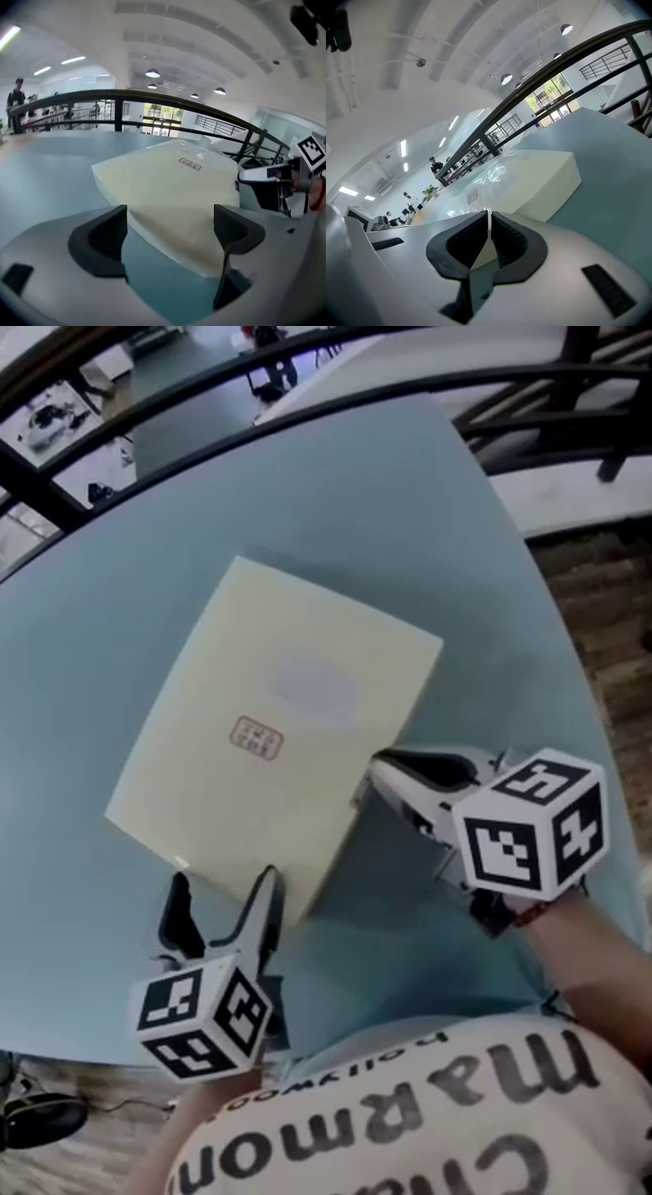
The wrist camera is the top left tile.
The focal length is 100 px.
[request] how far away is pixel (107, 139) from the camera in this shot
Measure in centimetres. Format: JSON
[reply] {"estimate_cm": 42.6}
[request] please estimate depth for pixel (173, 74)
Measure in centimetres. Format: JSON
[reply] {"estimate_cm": 383.4}
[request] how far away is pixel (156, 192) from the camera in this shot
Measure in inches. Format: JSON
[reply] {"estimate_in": 5.2}
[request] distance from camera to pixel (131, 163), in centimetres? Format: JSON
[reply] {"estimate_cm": 14.1}
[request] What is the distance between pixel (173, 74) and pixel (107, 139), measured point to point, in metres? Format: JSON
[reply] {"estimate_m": 5.629}
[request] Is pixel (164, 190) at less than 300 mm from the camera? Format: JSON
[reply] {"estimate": true}
